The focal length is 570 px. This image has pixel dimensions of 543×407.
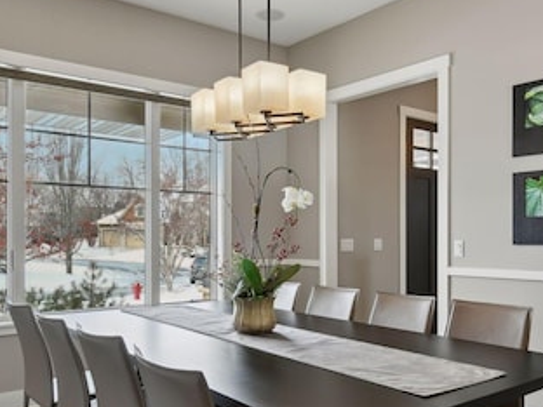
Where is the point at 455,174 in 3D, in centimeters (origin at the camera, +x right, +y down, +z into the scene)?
(126, -19, 390)

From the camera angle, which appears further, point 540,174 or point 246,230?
point 246,230

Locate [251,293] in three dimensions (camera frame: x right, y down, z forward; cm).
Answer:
(-9, 41, 260)

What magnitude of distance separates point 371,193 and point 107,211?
2.51 m

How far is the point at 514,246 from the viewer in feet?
11.6

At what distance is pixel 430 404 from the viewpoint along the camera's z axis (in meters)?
1.54

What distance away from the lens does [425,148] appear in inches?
247

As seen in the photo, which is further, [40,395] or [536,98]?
[536,98]

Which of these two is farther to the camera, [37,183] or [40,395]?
[37,183]

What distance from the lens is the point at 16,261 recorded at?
13.0 ft

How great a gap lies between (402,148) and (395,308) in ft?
10.6

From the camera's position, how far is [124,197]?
4.51 meters

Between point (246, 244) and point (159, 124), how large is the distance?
1.27m

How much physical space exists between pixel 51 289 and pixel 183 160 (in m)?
1.49

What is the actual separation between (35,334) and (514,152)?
290cm

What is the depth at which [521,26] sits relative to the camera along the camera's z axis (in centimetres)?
359

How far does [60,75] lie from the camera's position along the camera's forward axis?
13.8 ft

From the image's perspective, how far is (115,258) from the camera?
14.6 feet

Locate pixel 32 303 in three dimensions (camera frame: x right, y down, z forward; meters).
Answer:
(-1.66, 0.70, 4.00)

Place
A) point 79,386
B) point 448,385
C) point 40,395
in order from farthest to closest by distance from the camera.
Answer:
point 40,395 > point 79,386 > point 448,385

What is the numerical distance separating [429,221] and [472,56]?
277cm

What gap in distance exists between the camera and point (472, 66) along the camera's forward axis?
3849 millimetres

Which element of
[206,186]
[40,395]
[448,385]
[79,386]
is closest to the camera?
[448,385]
